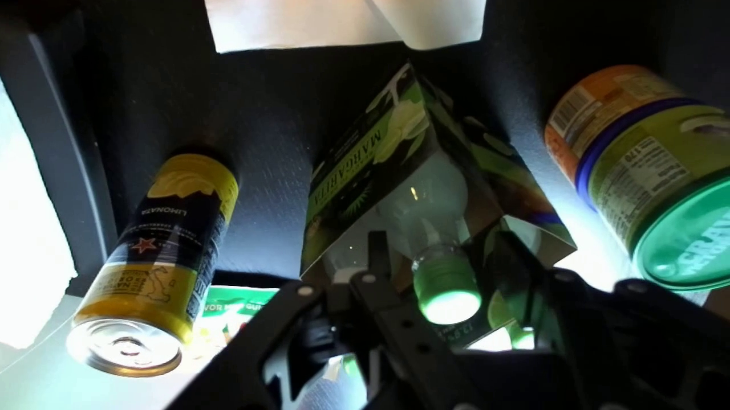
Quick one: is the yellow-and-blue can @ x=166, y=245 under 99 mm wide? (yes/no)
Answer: yes
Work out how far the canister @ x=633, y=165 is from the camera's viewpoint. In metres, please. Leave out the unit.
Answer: 0.223
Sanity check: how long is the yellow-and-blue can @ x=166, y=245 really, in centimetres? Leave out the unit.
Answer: 14.5
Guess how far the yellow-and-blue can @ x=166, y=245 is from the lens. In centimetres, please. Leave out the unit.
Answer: 23.2
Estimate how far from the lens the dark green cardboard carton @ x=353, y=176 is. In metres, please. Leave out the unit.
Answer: 0.232
